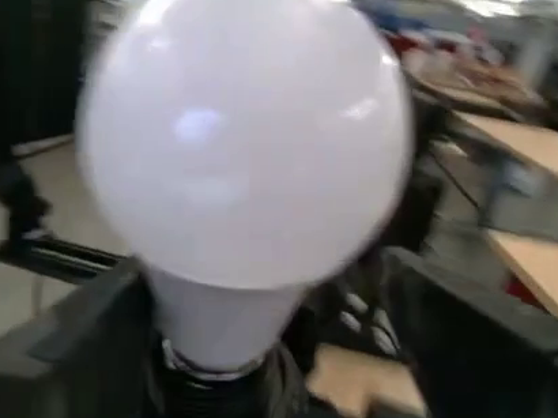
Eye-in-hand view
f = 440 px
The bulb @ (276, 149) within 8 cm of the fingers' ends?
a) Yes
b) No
a

